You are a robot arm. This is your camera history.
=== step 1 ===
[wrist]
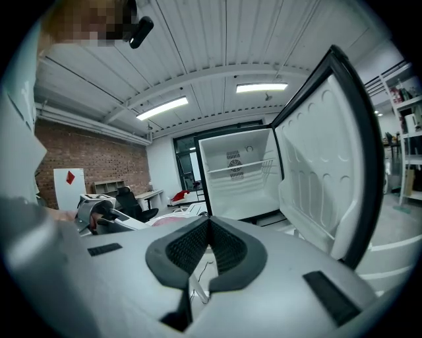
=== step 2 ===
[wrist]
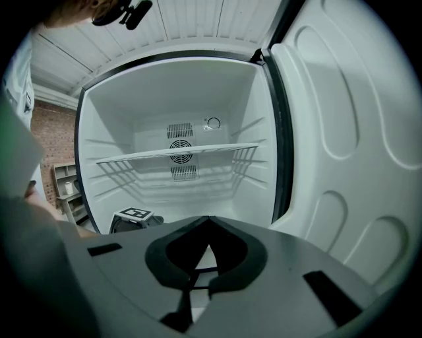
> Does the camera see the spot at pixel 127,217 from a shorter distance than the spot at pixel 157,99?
yes
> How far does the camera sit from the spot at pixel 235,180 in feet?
around 1.1 ft
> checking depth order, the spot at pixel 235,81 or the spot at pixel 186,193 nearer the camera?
the spot at pixel 235,81
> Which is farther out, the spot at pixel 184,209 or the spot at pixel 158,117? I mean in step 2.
the spot at pixel 184,209
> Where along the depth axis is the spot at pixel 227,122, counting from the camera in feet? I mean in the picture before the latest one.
around 11.6 ft
